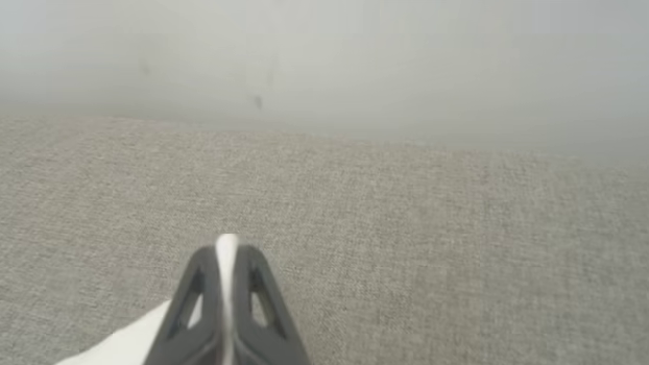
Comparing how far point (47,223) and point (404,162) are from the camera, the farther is point (404,162).
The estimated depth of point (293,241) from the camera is 0.136 m.
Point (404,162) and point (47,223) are 0.107 m apart.
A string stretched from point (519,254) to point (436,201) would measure 0.025 m.
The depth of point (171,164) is 0.153 m.
